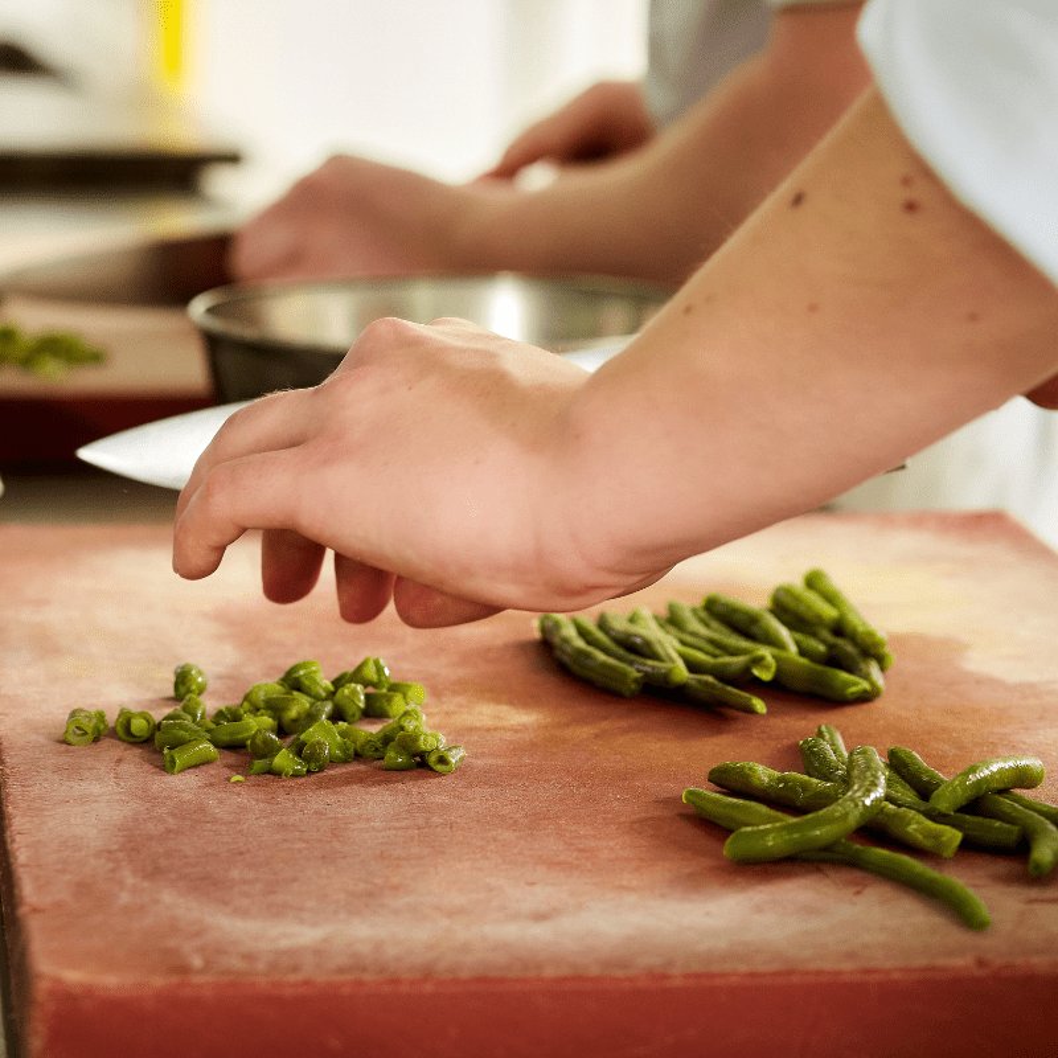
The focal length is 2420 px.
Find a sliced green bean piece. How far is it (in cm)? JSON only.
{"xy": [848, 856], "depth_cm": 65.6}
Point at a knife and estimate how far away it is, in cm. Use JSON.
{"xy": [200, 427], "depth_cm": 80.9}
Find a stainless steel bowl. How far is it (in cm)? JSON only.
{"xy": [343, 308], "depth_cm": 112.8}
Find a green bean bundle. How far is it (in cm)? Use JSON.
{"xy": [728, 650], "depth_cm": 79.8}
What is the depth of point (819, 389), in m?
0.594
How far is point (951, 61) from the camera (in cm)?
55.9
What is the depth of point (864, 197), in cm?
57.9
